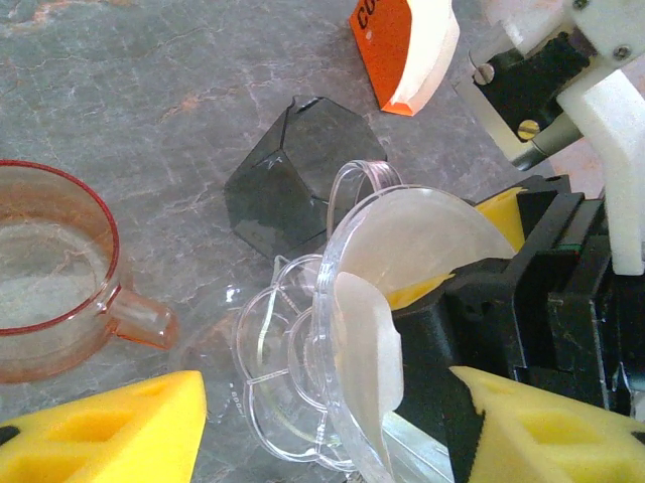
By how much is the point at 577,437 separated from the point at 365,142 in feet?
0.75

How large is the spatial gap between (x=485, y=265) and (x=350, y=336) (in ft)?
0.15

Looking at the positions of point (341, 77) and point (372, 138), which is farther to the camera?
point (341, 77)

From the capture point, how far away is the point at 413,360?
4.88 inches

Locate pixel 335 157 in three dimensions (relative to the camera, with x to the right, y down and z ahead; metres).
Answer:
(0.011, -0.054, 0.253)

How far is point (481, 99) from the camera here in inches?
4.48

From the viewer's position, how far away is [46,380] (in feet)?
0.72

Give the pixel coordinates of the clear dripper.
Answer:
(277, 373)

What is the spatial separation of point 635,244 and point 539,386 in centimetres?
4.5

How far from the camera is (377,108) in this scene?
1.455ft

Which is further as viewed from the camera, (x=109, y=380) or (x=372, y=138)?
(x=372, y=138)

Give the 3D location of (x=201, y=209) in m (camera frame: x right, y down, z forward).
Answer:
(-0.087, -0.025, 0.298)

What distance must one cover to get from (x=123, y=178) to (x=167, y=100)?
0.262 ft

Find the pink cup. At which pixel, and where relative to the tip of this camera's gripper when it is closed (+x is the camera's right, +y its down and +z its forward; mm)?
[60, 343], offset (-135, 18, 111)

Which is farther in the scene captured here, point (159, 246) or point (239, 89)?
point (239, 89)

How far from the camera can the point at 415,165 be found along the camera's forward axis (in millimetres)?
446

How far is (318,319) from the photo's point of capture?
108 millimetres

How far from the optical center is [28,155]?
0.25 metres

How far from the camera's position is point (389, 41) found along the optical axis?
0.41 meters
